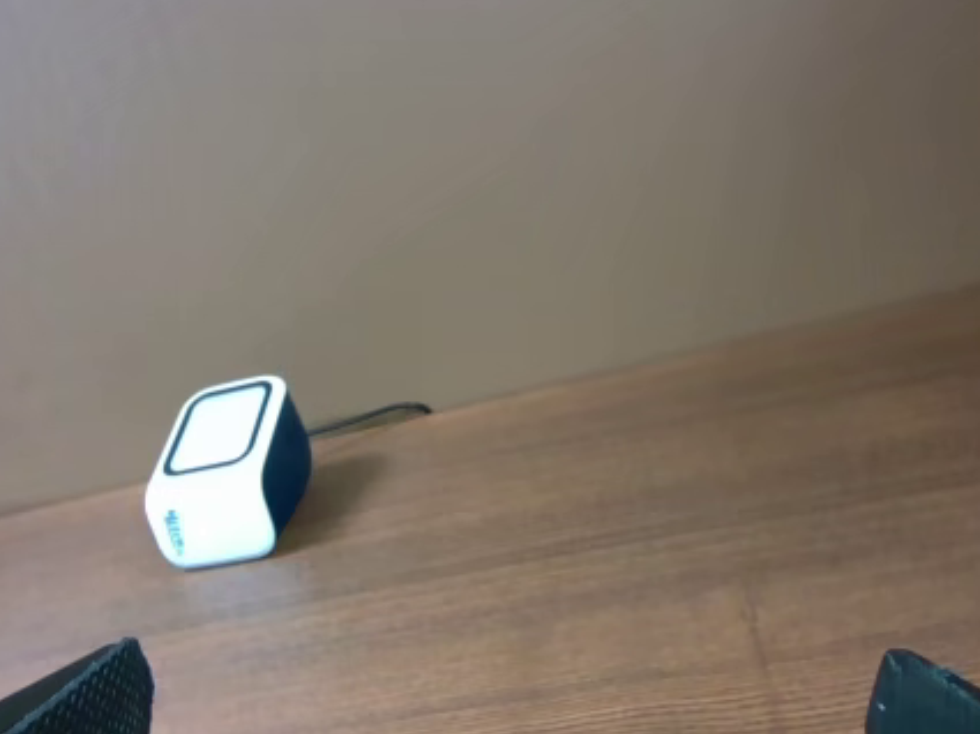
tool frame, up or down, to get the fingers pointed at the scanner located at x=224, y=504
down

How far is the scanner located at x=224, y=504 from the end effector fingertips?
0.439 m

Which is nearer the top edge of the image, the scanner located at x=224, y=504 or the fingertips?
the scanner located at x=224, y=504

